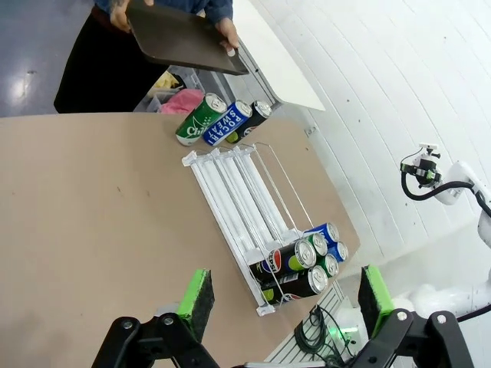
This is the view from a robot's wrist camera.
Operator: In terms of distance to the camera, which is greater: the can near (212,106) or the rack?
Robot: rack
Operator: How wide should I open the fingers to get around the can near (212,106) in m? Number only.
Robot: 0.046
